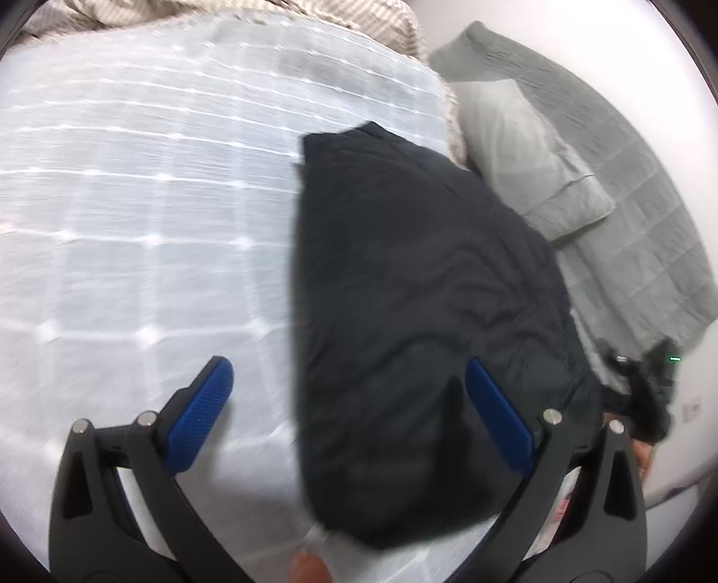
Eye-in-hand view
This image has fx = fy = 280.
Q1. how far away is point (128, 383) from the dark jacket located at (416, 314)
Measure in cm. Digits only. Write "null" for anything that's not in the picture.
A1. 16.2

Q2. Calculate the distance from the grey pillow located at (530, 166) to point (503, 110). Measure in cm. Digits only. Write "null" for anything that's not in the picture.
A2. 23.0

Q3. Where in the image do you see a checked white sheet, and how far from the camera (in cm)? Write "null" for anything that's not in the picture.
A3. (134, 202), 15.1 cm

